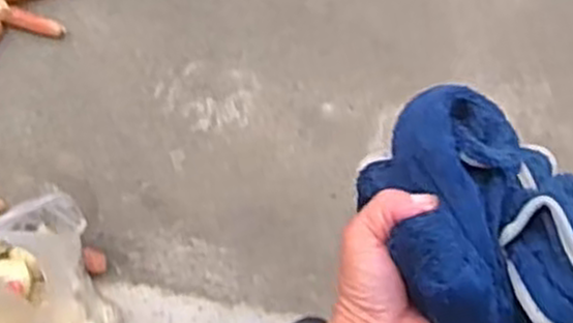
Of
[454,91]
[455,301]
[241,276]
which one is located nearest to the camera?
[455,301]

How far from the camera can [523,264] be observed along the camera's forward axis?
44.6 cm

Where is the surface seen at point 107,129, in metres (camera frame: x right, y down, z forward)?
(-0.306, -0.054, 1.399)

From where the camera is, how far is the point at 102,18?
1.431m

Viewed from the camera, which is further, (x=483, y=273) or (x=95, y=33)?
(x=95, y=33)

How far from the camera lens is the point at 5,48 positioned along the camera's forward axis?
141.7cm

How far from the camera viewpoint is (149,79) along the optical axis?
1.416 meters

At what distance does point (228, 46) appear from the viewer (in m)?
1.434

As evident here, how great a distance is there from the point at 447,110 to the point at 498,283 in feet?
0.328

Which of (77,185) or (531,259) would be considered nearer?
(531,259)

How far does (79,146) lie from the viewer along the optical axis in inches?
55.36

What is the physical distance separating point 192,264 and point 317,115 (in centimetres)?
32.7

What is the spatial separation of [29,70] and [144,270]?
0.400 meters

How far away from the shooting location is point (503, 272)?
0.452 m

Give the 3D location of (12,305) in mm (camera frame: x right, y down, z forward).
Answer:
(-366, 193, 1104)

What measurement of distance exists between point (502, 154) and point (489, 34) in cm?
100.7

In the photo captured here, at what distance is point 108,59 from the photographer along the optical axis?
141.8cm

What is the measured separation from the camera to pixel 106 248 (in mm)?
1372

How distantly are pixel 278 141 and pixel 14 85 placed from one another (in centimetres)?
46.5

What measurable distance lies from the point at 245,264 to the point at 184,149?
0.722 feet

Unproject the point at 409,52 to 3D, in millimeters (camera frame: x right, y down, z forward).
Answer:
(211, -188, 1411)

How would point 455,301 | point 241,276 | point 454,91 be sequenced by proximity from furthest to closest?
point 241,276, point 454,91, point 455,301
